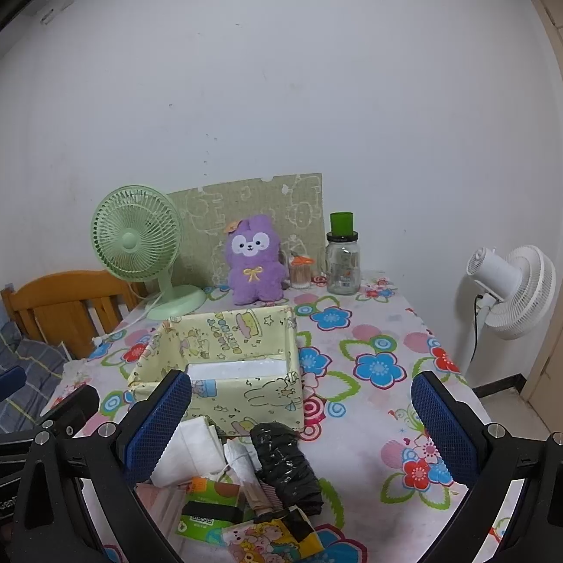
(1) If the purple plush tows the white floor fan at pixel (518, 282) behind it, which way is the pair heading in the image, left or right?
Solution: left
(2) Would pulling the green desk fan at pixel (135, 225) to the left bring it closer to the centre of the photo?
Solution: no
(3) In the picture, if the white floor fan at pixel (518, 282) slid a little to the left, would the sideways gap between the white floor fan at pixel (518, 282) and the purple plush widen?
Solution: no
